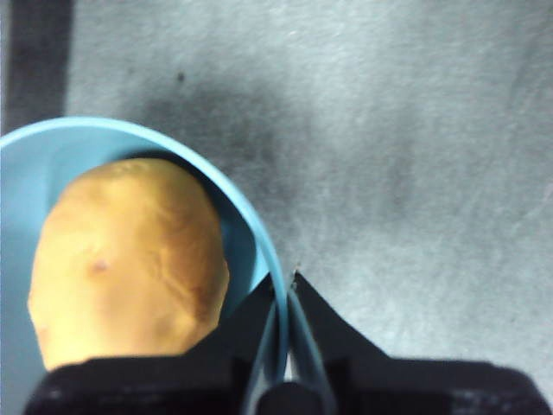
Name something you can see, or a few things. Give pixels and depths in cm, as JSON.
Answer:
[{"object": "golden-brown potato", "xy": [130, 258], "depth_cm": 11.1}, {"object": "blue bowl", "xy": [262, 245], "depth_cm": 10.5}]

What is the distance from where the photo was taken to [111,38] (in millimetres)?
176

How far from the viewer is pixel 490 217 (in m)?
0.151

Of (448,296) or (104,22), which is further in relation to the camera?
(104,22)

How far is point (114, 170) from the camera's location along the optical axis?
12.1 cm

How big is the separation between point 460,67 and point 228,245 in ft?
0.368

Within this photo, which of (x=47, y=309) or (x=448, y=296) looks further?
(x=448, y=296)

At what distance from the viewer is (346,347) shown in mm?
84

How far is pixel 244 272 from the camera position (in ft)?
0.495

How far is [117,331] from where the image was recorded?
10.8cm

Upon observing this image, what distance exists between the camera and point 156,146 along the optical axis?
13.2 centimetres

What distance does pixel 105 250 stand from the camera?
11.1cm

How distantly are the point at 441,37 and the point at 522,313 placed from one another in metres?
0.110

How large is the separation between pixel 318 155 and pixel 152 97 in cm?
7.9

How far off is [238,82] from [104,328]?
0.356 ft

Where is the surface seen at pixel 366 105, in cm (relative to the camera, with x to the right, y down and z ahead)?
(3.3, -4.0, 15.7)

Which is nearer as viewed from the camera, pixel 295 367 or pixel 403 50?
pixel 295 367

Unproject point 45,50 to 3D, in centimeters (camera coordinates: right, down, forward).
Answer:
(-11.2, -7.3, 18.4)
